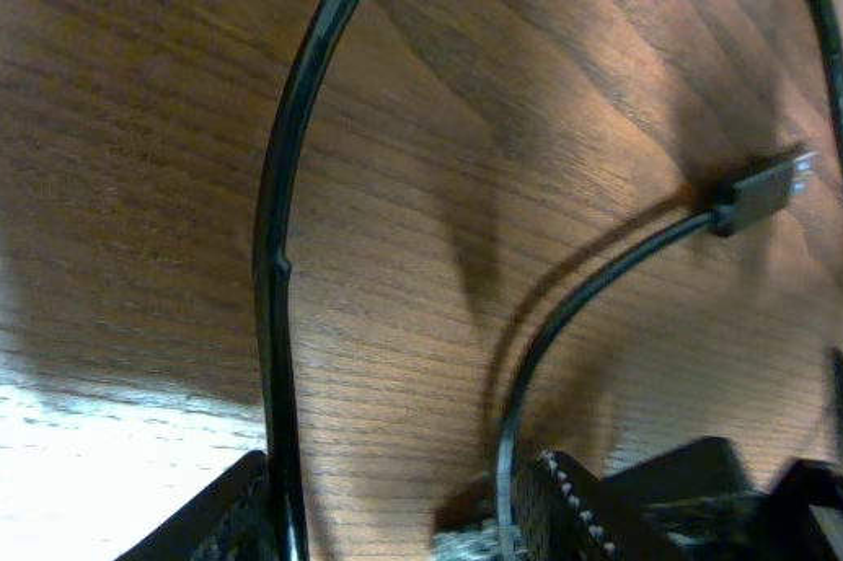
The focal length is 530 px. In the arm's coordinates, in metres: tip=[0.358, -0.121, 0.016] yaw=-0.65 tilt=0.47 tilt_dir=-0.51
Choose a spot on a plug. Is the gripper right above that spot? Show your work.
Plug: pixel (754, 194)
Where the gripper would land: (350, 404)
Gap right in the picture ≈ 0.115 m
Gap up in the picture ≈ 0.039 m
Picture right, in the arm's axes = (cos(yaw), sin(yaw)) = (cos(-0.65), sin(-0.65)) = (0.796, -0.605)
Picture up, in the arm's axes = (-sin(yaw), cos(yaw)) = (0.605, 0.796)
Move = gap right × picture right + gap up × picture up = 0.115 × (0.796, -0.605) + 0.039 × (0.605, 0.796) = (0.115, -0.039) m
Target = tip + move = (0.358, -0.121) + (0.115, -0.039) = (0.473, -0.160) m
Distance to move = √(0.115² + (-0.039)²) = 0.121 m
Lined up (within 0.02 m)? 0.121 ≥ 0.02, so no
